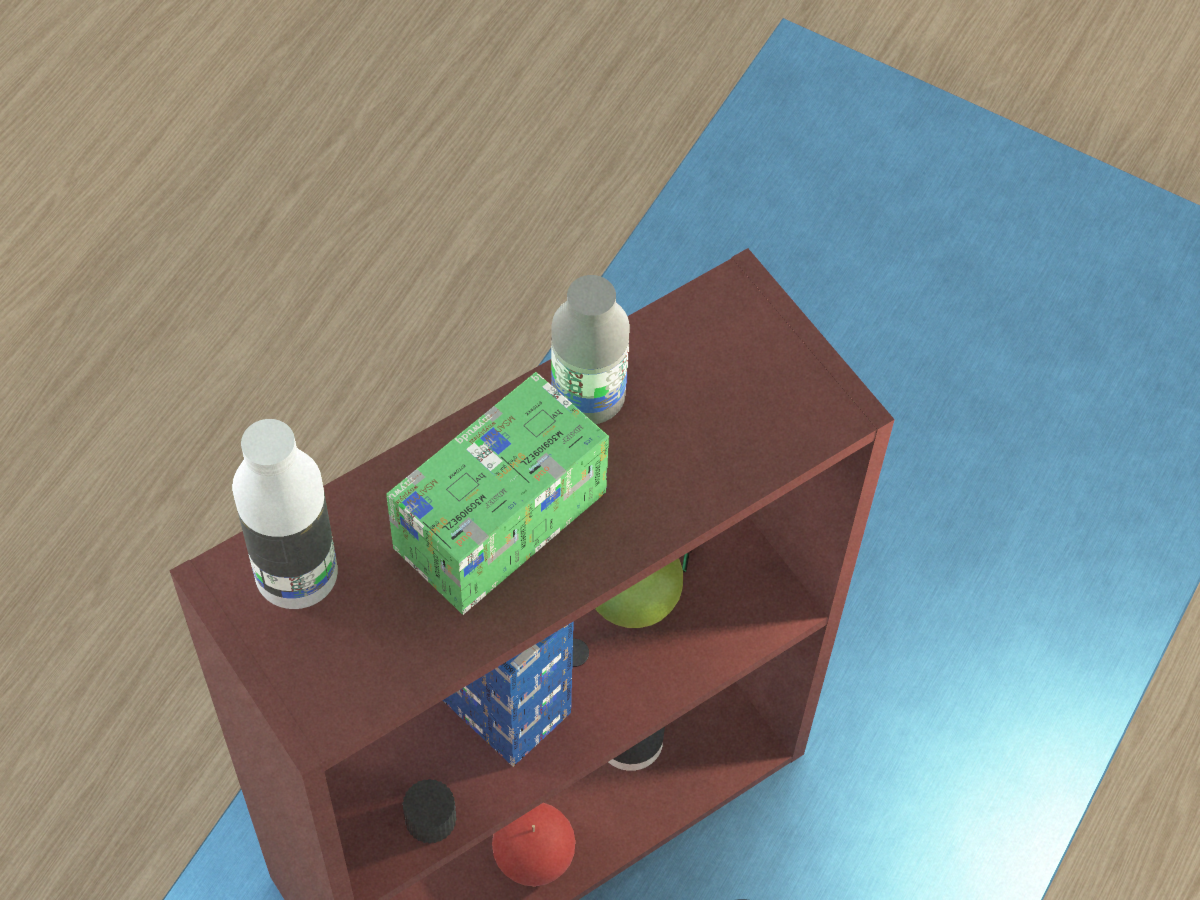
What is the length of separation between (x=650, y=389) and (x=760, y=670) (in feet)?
1.656

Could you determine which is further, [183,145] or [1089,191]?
[183,145]

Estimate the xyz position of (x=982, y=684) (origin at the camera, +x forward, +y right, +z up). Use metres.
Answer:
(1.979, 0.344, -0.211)

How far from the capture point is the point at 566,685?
158.2cm

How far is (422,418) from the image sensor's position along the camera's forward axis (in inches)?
113.75

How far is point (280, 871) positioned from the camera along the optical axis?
1.761 meters

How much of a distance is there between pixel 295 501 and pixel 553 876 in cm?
66.9

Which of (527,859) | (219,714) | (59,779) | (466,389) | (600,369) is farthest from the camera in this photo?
(466,389)

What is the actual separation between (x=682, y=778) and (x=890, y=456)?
39.1cm

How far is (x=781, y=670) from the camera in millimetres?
1837

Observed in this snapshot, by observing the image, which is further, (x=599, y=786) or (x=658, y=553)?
(x=599, y=786)

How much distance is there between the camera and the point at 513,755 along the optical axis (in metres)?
1.595

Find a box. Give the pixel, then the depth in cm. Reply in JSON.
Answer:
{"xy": [498, 492], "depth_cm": 132.2}

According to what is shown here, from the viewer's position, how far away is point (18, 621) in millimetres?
2731

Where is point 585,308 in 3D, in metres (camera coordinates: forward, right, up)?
(1.339, -0.009, 0.086)

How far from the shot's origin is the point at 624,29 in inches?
127.01

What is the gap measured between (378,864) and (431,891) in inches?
11.55

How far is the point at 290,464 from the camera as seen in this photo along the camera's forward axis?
123.8 centimetres
